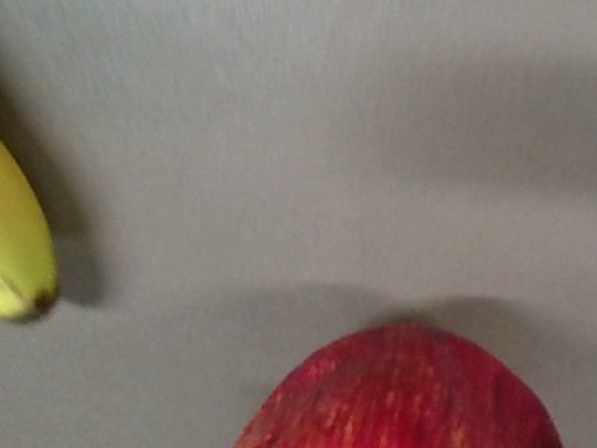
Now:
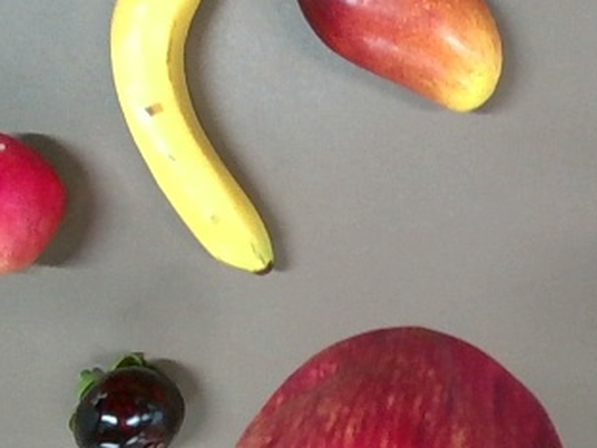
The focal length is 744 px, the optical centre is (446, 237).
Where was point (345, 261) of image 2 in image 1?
[233, 285]
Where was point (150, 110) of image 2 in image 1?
out of view
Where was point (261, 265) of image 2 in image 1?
[14, 302]
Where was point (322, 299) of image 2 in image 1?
[182, 370]
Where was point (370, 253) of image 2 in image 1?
[292, 268]
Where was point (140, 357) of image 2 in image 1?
out of view
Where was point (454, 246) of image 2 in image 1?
[494, 254]
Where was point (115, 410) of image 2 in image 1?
out of view
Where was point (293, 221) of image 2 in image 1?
[107, 187]
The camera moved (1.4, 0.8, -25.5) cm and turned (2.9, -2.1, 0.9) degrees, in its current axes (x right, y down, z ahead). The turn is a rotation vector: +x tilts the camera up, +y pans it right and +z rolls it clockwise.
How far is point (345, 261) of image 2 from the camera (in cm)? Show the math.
In image 1: (233, 285)
Lens distortion: small
Corrected for the turn = (233, 285) rotated by (-2.9, 2.1, -0.9) degrees = (262, 325)
Shift in x = 262 - 345 = -83 px
Pixels from centre = 262 - 446 = -184 px
Depth = (focal length × move right - pixels from centre × move ahead) / shift = (744 × 1.4 - (-184) × (-25.5)) / (-83) = (1041.6 - 4692) / (-83) = -3650.4 / (-83) = 44.0 cm
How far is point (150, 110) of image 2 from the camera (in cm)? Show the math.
In image 1: out of view, so can't triangulate
Estimated depth ≈ 39.2 cm
